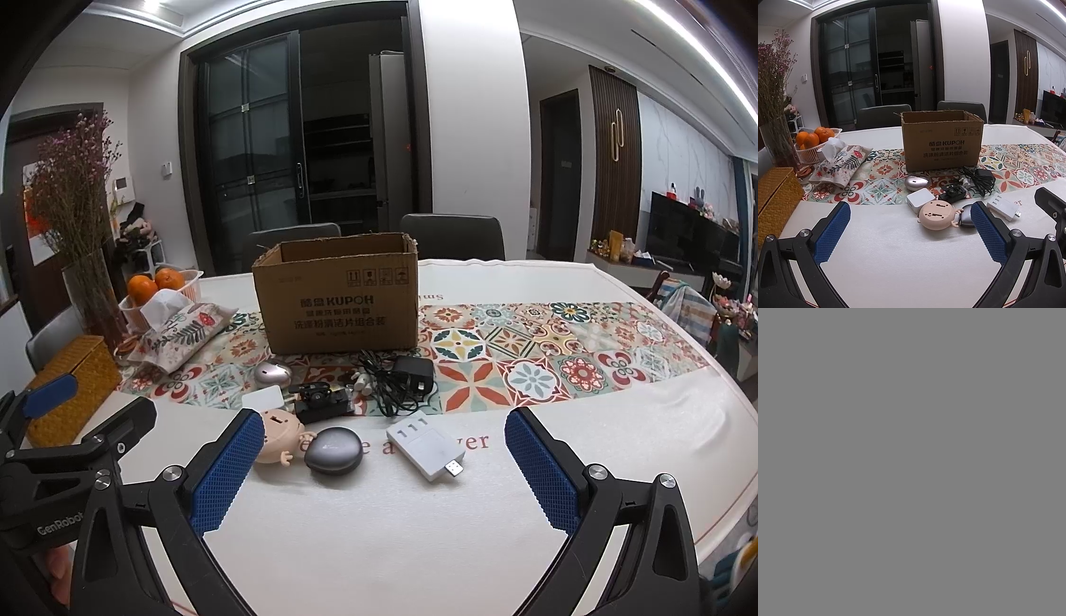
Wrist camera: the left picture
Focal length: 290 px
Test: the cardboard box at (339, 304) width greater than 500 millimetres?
no

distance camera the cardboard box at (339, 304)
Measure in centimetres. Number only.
39.6

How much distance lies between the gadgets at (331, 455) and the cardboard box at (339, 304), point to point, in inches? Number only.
8.2

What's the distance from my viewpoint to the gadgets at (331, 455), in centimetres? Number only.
25.4

